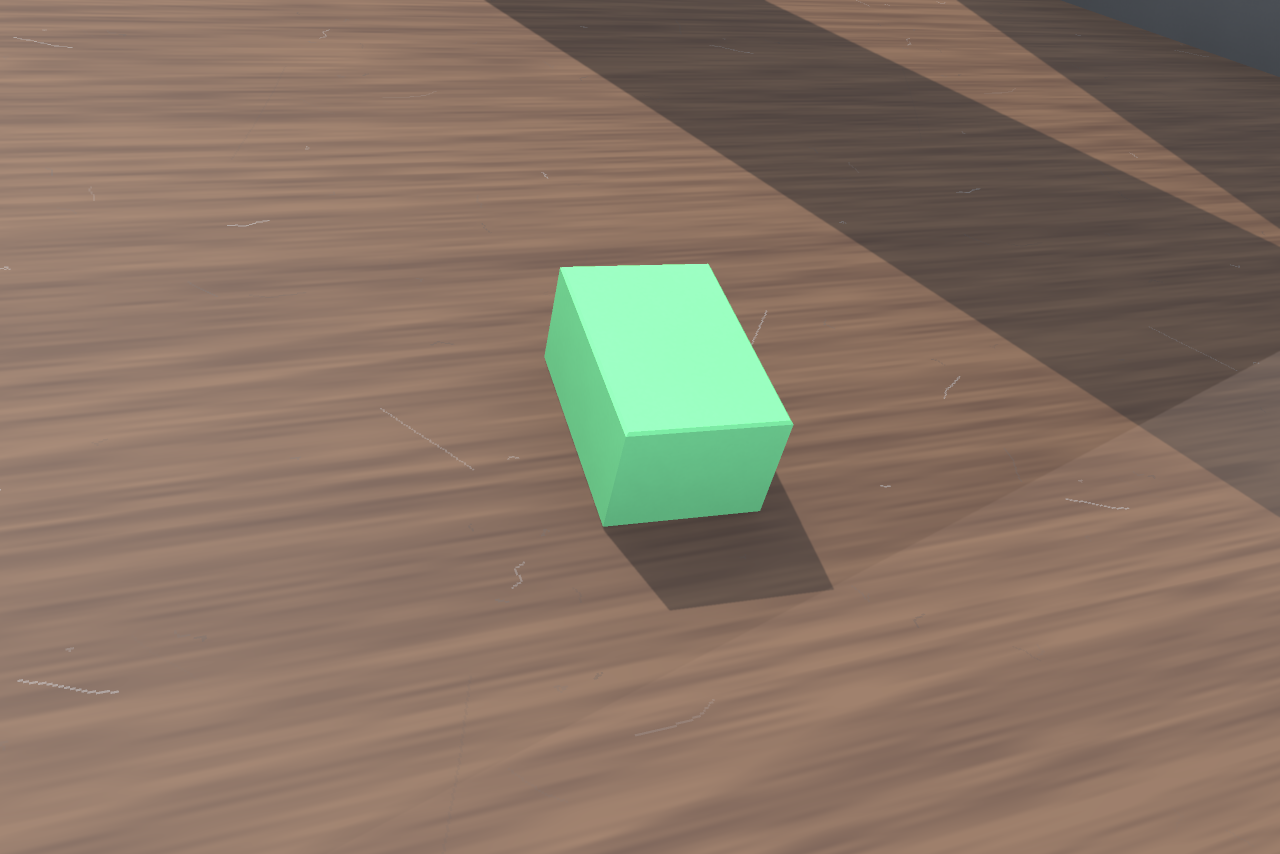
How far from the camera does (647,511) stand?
205mm

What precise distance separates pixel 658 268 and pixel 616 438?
45mm

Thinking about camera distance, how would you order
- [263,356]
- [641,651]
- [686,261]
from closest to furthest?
[641,651] → [263,356] → [686,261]

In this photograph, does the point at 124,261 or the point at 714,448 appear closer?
the point at 714,448

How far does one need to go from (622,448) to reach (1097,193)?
0.671 feet

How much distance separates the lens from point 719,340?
8.32 inches

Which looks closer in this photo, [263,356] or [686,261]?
[263,356]

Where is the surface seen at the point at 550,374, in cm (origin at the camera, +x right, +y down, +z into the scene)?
(-1.8, -1.0, 23.0)

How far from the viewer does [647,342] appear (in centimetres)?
20.7

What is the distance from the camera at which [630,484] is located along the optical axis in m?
0.198

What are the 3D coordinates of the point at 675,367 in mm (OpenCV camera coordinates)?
(6, -10, 203)

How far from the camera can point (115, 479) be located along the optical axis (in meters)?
0.192

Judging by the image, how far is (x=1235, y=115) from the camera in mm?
390

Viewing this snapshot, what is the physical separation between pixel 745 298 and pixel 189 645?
0.463 ft

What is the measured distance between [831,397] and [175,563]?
0.428 ft

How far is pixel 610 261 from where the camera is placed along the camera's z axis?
0.263 meters

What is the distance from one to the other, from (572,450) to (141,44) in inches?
6.57

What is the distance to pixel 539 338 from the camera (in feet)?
0.783

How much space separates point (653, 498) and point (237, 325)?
88mm

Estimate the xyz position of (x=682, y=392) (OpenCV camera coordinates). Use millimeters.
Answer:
(7, -6, 199)

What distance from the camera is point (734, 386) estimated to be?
20.3 cm

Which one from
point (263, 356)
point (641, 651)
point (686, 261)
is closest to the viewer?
point (641, 651)
